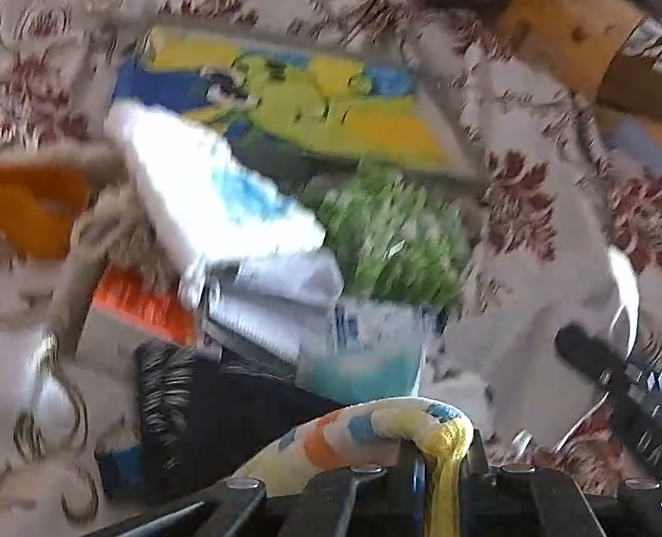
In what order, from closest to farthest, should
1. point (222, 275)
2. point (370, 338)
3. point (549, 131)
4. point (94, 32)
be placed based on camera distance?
point (222, 275), point (370, 338), point (94, 32), point (549, 131)

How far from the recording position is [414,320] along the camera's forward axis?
403 millimetres

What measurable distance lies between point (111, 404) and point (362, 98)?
0.487m

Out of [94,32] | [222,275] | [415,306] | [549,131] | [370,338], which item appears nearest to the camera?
[222,275]

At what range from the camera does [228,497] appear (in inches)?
3.55

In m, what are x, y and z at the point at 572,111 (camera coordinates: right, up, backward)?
(0.298, 0.204, -0.655)

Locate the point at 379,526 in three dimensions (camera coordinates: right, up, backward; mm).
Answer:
(7, -44, -91)

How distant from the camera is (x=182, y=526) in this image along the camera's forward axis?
8.3 centimetres

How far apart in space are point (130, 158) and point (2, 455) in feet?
0.530

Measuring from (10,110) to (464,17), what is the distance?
706 millimetres

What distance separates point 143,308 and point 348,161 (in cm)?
24.1

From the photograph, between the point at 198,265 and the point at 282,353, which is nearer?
the point at 198,265

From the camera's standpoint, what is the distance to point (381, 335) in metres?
0.384

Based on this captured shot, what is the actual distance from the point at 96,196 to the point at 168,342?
129 mm

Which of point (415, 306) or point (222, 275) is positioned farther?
point (415, 306)

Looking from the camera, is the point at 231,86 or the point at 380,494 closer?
the point at 380,494

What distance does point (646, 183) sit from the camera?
55.8 centimetres

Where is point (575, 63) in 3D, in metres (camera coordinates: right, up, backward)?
(0.346, 0.312, -0.746)

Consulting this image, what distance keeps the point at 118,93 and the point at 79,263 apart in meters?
0.197

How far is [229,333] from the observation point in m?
0.302

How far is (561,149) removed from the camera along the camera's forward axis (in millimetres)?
596

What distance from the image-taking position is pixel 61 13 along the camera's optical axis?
0.535 m

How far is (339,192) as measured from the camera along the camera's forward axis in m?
0.441
